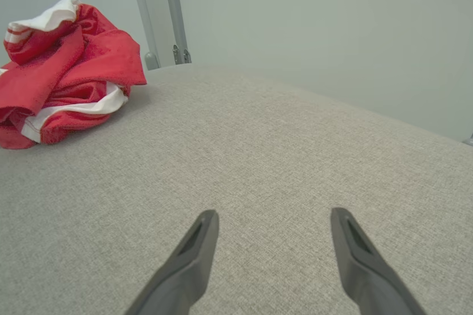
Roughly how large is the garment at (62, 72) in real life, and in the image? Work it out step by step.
Physical size ≈ 19.6 cm
Edges: (6, 148), (105, 17)
Apparent size = √((105 − 6)² + (148 − 17)²) = 164 px
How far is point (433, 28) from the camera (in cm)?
51.5
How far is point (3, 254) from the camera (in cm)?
20.1
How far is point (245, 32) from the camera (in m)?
0.833
